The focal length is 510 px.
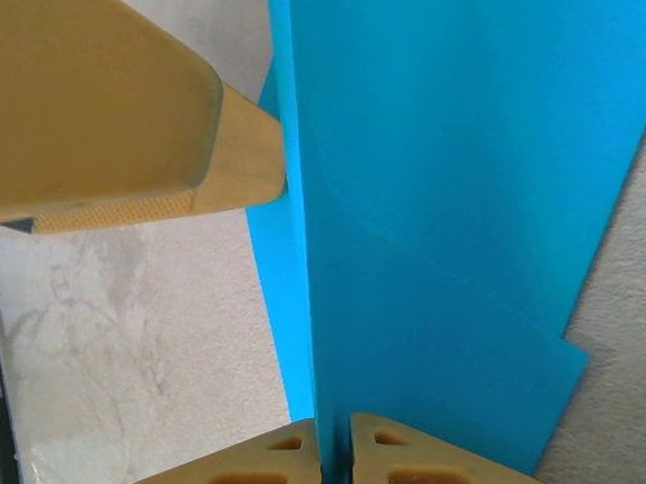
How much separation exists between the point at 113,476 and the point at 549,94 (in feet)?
0.71

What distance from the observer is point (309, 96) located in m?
0.11

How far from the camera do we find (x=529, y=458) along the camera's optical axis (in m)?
0.08

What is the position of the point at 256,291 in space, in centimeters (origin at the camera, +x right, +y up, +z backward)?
(-1.8, -1.3, -13.9)

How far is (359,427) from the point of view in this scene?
8.3cm

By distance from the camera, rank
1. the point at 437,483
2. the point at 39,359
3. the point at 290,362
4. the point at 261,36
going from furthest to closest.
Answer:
the point at 39,359 → the point at 261,36 → the point at 290,362 → the point at 437,483

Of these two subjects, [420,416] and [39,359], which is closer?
[420,416]

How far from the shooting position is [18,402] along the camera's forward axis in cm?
35.7

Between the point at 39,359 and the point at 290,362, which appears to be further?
the point at 39,359

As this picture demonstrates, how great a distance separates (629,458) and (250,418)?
3.73 inches

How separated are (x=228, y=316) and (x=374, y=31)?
8.8 centimetres

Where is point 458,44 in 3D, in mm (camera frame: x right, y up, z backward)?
(25, 37, -94)

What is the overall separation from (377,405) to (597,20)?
0.238ft

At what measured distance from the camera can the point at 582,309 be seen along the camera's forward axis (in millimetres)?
74

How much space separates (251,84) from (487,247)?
92 mm

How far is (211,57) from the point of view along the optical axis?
0.560 ft

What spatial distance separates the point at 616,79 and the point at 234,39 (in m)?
0.12

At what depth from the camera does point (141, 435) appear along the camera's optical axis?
0.19 meters

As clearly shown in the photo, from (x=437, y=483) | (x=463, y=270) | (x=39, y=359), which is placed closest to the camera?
(x=437, y=483)

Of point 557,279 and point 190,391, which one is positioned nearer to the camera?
point 557,279

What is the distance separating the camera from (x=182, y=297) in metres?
0.17

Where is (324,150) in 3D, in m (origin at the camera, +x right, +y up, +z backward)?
(0.000, 0.019, -0.107)

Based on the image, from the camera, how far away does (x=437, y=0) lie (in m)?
0.10
